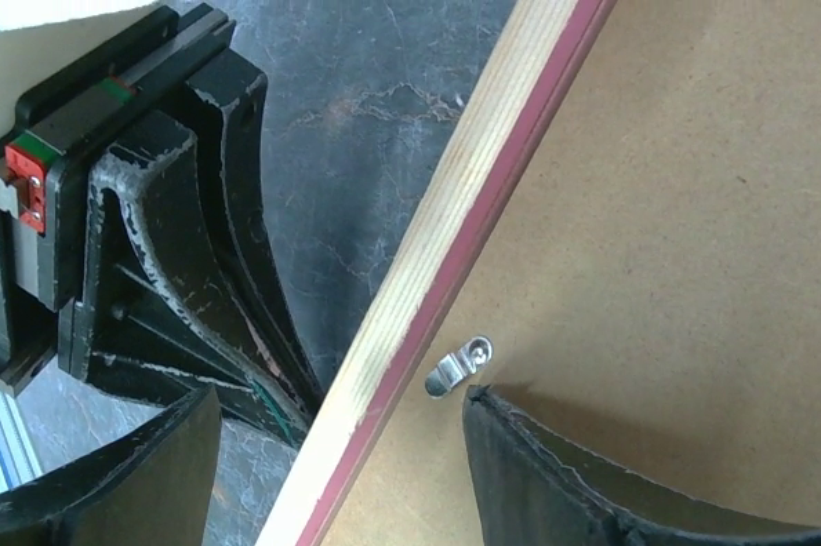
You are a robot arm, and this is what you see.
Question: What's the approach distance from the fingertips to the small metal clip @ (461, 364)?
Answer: 0.5 inches

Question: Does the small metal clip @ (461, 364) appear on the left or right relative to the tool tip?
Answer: Right

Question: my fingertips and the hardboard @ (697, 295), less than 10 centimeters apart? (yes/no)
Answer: Yes

